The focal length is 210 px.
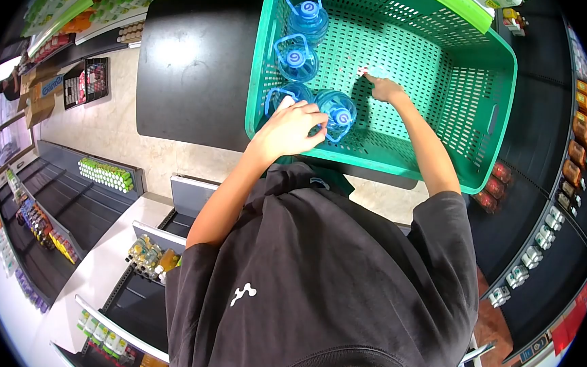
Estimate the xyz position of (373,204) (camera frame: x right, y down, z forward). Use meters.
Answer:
(0.670, 0.172, 1.658)

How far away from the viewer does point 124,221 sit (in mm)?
1263

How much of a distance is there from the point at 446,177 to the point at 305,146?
270mm

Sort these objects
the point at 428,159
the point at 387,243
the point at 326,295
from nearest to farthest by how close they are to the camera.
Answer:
the point at 326,295 → the point at 387,243 → the point at 428,159

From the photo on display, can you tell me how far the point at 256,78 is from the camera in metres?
0.329

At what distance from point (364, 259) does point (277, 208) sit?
0.171 metres

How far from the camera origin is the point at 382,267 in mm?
243

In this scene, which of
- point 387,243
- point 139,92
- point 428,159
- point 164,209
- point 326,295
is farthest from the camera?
point 164,209

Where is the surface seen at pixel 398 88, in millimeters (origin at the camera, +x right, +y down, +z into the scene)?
(259, -234, 431)

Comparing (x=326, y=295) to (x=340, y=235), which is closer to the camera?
(x=326, y=295)

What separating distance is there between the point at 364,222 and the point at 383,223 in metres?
0.036

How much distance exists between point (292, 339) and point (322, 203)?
25.4 centimetres

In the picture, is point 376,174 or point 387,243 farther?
point 376,174

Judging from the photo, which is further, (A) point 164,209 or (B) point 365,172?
(A) point 164,209

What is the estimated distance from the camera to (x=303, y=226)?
33.5 cm

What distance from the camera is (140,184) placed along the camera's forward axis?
1.601 metres

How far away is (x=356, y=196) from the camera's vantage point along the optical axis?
163.4 cm

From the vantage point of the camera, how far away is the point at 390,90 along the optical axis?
1.433 feet

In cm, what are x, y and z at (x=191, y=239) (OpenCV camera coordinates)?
(-19.6, 10.8, 36.0)

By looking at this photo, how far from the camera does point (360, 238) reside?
0.293 m

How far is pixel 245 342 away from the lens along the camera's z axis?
174 millimetres

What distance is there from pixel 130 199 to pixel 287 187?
1.833 m

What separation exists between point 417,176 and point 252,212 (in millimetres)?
372
